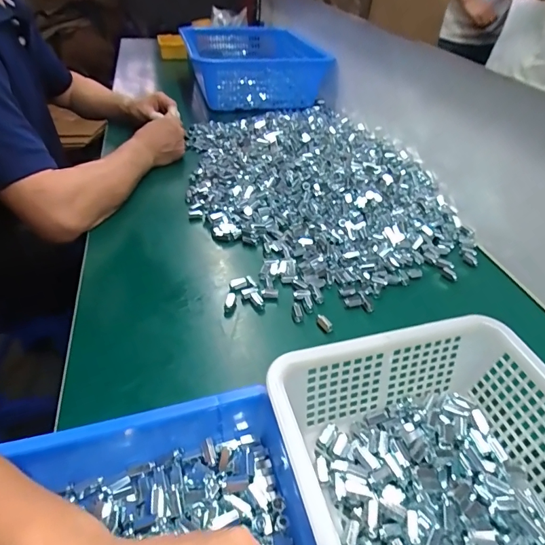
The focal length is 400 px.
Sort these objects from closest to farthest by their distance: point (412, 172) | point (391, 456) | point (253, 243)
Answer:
1. point (391, 456)
2. point (253, 243)
3. point (412, 172)

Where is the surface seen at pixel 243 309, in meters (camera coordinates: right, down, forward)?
(-0.036, 0.046, 0.498)

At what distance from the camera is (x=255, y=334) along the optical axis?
0.472 meters

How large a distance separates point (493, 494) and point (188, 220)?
1.668 feet

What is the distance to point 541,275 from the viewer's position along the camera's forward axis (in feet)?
1.780

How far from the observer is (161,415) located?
31.3 centimetres

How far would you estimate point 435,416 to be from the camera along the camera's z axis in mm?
365

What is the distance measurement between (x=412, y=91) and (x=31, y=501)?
2.635 ft

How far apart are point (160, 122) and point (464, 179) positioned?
55.2 cm

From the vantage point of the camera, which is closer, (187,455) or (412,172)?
(187,455)

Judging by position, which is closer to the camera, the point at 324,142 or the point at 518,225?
the point at 518,225

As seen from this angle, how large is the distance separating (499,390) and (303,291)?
234 millimetres

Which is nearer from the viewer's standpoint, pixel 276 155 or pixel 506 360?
pixel 506 360

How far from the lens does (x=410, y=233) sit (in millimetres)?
603

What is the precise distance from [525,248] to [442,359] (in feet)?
0.942

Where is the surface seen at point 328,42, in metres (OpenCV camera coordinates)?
(0.176, -0.720, 1.243)

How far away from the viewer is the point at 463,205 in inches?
25.19

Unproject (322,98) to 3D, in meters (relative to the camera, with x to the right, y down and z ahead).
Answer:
(0.135, -0.475, 1.083)

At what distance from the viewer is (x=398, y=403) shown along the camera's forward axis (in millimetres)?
387

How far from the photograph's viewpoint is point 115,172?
2.069 ft

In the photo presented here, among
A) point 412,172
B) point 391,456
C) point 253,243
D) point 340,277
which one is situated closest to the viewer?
point 391,456

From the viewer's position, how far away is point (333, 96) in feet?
3.531

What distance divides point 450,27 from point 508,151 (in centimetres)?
167.7
